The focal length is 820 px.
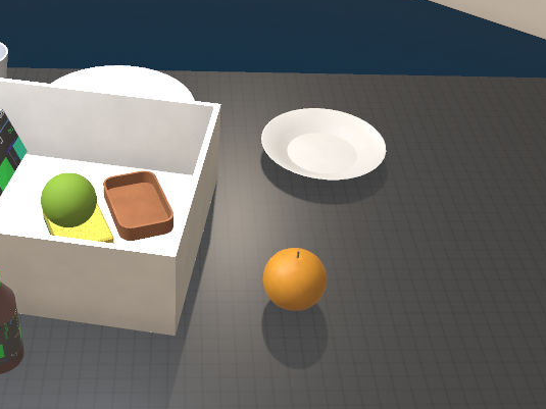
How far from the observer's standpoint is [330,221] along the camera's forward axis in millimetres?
1092

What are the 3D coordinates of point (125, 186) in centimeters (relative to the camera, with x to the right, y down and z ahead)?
(-20.1, -2.5, 110.8)

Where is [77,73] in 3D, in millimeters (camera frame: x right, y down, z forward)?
(-315, -210, 1305)

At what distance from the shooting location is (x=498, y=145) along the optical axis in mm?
1265

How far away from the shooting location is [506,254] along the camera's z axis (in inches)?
42.08

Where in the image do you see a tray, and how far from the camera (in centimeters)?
[138, 205], 107.8 centimeters

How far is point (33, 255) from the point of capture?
0.863 meters

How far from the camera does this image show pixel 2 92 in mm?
1090

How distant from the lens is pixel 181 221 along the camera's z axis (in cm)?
88.5

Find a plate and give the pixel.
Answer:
(324, 144)

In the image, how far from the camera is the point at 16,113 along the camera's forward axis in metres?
1.109

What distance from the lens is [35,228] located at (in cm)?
103.1
